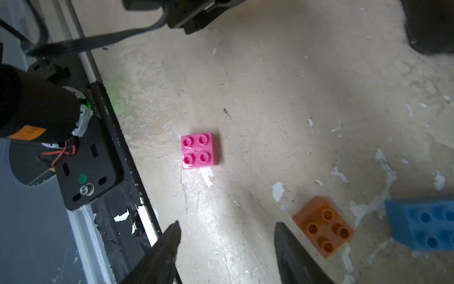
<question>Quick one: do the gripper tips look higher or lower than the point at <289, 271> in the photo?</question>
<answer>Higher.</answer>
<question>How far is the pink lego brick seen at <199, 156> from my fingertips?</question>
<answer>0.07 m.</answer>
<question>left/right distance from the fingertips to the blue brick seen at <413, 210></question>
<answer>0.15 m to the right.</answer>
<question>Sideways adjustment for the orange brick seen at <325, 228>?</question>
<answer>0.08 m to the right.</answer>
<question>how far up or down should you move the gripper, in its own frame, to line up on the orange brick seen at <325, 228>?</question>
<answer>0.03 m down.</answer>
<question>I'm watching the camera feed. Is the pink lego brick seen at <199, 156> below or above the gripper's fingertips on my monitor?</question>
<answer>Above.</answer>
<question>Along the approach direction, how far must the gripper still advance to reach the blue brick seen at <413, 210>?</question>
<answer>0.03 m.</answer>
